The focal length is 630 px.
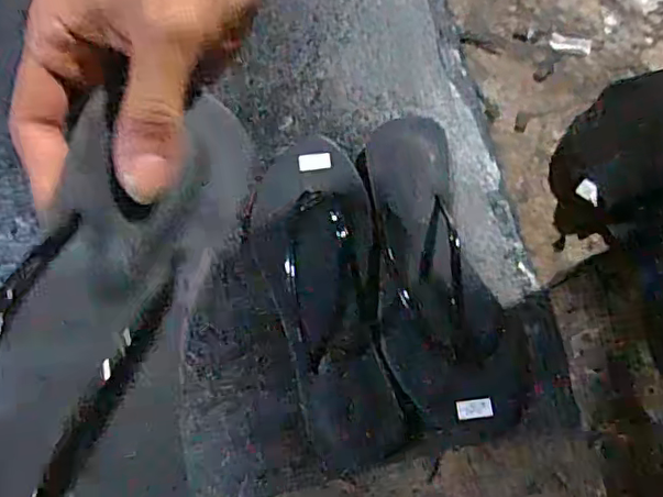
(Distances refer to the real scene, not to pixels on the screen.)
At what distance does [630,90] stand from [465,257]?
186 millimetres

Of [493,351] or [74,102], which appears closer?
[74,102]

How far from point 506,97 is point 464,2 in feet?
0.310

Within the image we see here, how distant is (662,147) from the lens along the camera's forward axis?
0.482 metres

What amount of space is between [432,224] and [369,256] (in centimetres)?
5.8

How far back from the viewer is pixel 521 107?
521 mm

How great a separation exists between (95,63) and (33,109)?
0.098 ft

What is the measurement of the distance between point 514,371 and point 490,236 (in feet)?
0.347

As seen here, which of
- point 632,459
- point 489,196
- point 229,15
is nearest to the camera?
point 229,15

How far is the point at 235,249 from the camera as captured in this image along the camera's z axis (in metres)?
0.485

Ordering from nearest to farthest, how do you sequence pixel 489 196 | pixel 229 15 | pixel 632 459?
pixel 229 15 < pixel 632 459 < pixel 489 196

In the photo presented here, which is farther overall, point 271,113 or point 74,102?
point 271,113

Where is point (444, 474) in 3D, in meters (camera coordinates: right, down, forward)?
(0.082, 0.164, 0.455)

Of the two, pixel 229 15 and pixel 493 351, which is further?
pixel 493 351

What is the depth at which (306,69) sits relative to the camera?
1.734 ft

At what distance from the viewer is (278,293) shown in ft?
1.587

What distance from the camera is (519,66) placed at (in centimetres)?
52.9

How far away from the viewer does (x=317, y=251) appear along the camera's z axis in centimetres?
49.3

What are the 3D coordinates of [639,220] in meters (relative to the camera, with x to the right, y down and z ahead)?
(0.238, -0.022, 0.484)

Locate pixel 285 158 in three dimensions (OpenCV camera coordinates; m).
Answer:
(-0.037, -0.072, 0.501)

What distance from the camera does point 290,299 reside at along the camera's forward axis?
48.4cm

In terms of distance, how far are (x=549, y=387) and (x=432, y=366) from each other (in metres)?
0.088

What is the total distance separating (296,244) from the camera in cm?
49.2
